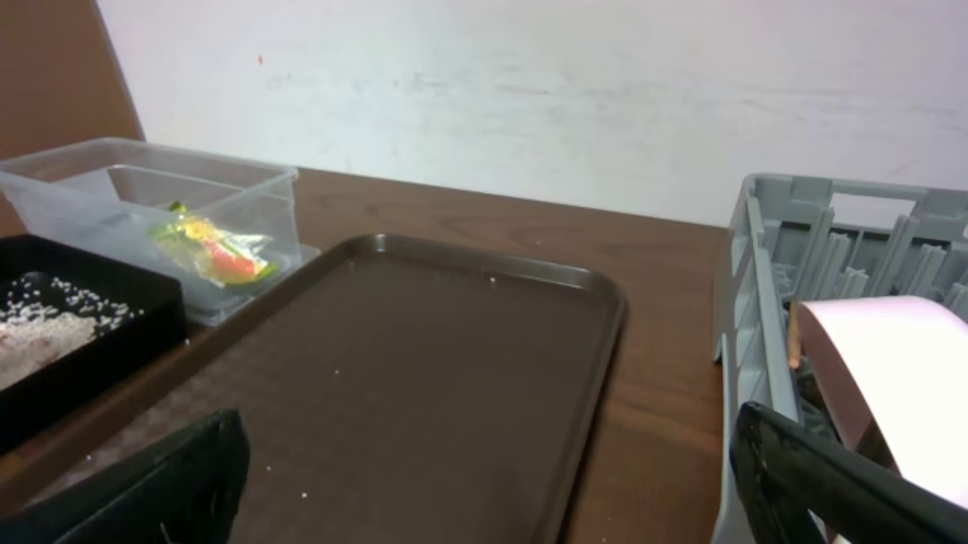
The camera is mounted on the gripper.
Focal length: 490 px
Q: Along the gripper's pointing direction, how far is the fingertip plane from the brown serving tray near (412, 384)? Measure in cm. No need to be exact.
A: About 21 cm
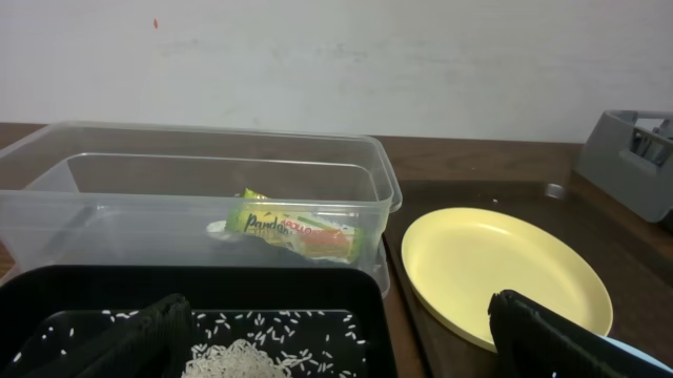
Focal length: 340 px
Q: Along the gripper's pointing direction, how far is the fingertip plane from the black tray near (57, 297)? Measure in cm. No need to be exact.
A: About 12 cm
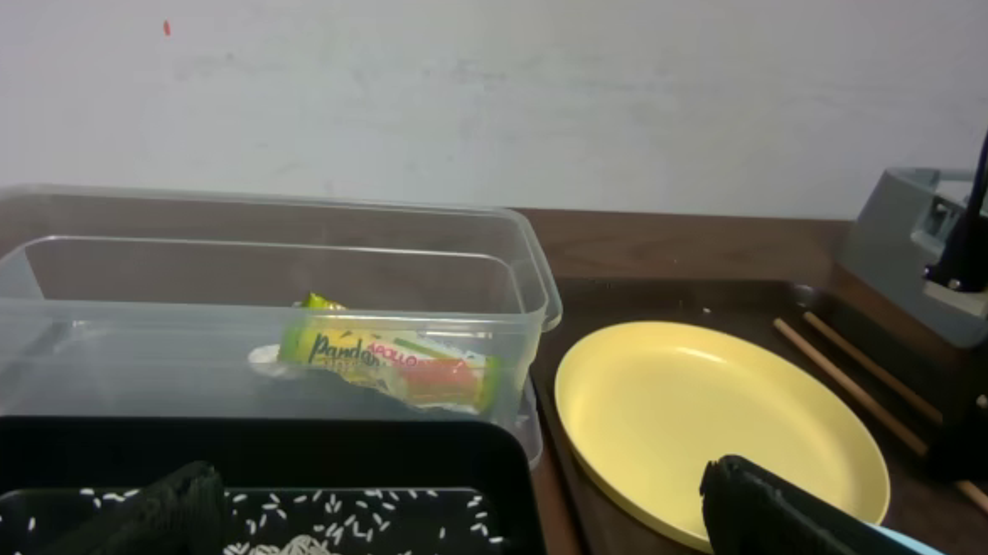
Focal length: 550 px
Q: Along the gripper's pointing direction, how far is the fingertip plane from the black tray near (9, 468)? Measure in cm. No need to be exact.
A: About 12 cm
